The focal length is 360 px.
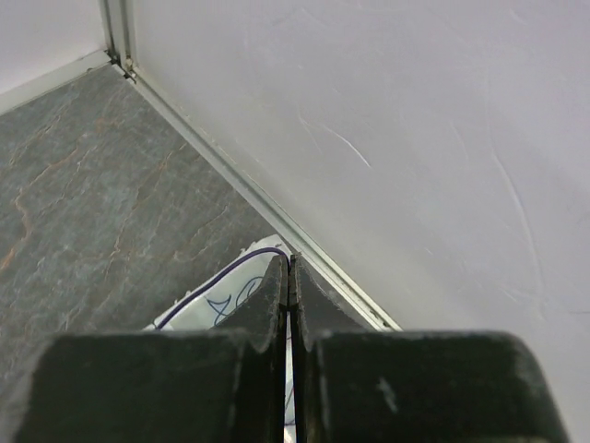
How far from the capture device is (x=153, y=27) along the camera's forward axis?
0.468m

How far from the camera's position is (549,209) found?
28.1 cm

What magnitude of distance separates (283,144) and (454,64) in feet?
0.773

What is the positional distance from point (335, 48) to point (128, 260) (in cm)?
32.4

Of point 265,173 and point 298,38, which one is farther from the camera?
point 265,173

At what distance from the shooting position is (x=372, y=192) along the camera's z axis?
40.4 centimetres

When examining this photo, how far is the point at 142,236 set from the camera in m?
0.440

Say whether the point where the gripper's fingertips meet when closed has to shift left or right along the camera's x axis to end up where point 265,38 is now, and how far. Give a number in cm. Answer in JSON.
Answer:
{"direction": "left", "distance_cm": 2.5}

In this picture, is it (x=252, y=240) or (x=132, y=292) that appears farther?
(x=252, y=240)

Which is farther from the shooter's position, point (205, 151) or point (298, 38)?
point (205, 151)

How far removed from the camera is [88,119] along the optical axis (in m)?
0.468

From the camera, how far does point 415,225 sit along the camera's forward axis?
394mm

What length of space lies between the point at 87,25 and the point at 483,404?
60.1cm

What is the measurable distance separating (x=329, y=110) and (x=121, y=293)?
12.12 inches

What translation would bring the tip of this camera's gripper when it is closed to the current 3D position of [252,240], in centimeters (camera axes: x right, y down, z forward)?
(-5.3, 0.6, 33.5)

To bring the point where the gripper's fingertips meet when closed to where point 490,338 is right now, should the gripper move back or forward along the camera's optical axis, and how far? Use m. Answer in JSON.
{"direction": "back", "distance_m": 0.115}

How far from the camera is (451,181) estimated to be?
32.5 centimetres

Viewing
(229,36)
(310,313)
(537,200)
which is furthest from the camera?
(229,36)

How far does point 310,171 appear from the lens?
45.5 centimetres

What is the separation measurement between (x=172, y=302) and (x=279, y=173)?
21.9cm

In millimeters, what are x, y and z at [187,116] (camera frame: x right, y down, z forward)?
(-155, -154, 528)

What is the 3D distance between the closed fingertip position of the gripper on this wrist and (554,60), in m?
0.212

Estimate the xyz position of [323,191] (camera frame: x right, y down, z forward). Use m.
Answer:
(0.038, -0.039, 0.465)

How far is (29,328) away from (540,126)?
49.6 cm

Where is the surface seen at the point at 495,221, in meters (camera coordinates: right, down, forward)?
(0.182, -0.001, 0.322)

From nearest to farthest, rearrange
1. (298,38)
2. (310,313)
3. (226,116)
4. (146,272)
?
(310,313), (298,38), (146,272), (226,116)

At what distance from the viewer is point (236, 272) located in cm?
39.4
